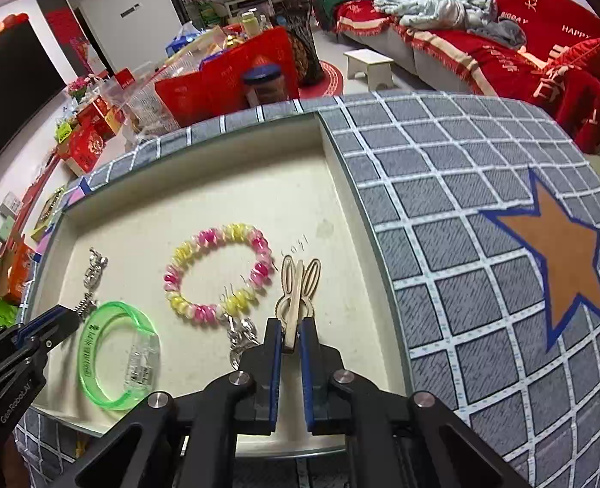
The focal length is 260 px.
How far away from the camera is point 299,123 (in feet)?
0.624

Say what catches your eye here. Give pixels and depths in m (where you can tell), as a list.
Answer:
- green bangle (117, 356)
- pink-and-yellow bead bracelet (218, 275)
- gold rabbit-ear hair clip (297, 287): 0.141 m
- cream tray (329, 148)
- silver charm (242, 332): 0.131 m

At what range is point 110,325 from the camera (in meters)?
0.149

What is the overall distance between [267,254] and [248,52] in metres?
0.579

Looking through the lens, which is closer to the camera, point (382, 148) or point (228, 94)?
point (382, 148)

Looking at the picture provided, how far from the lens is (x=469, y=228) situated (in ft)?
0.490

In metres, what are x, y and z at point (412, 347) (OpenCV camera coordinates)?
(0.058, 0.052, 0.119)

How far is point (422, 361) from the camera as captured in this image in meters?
0.114

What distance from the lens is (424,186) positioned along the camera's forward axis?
174 millimetres

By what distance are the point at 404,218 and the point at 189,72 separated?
55.1 centimetres

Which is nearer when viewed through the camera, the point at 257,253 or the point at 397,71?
the point at 257,253

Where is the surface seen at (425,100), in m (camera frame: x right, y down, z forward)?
(0.138, -0.159, 0.234)

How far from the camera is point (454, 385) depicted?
4.06 inches

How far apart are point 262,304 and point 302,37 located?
770 mm

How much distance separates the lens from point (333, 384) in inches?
2.76

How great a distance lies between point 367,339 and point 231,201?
0.445 ft

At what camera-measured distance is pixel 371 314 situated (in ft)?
0.429

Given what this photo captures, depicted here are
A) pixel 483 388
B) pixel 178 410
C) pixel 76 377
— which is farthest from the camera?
pixel 76 377
